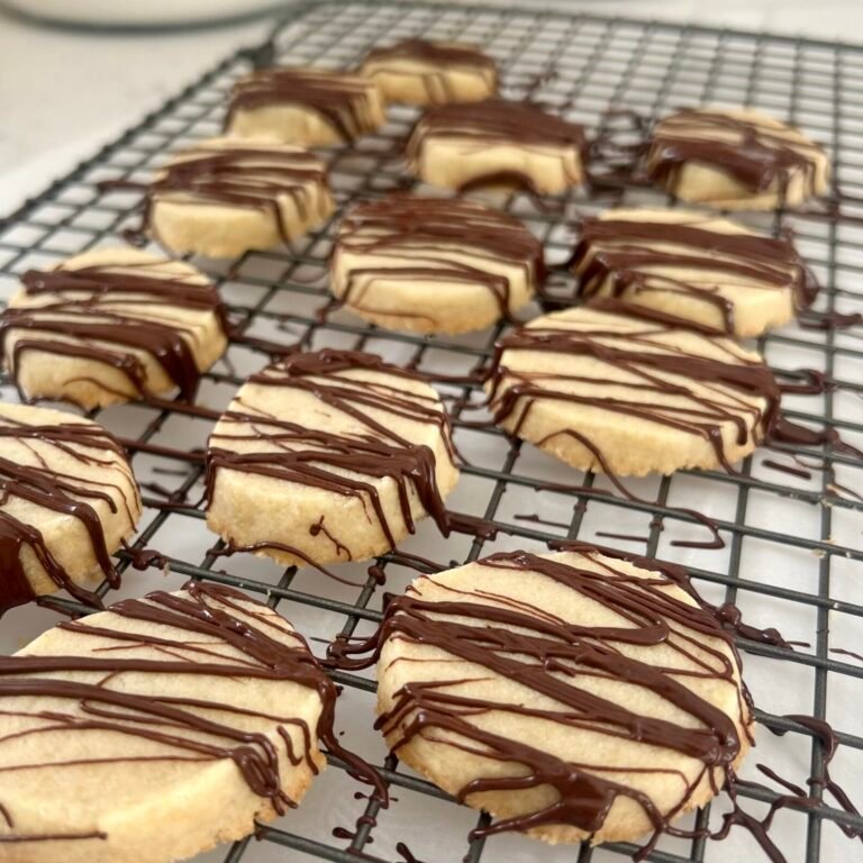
- wondering how long the shortbread cookie at (560, 691) is
(1) 6.1cm
(2) 2.8cm
- 1
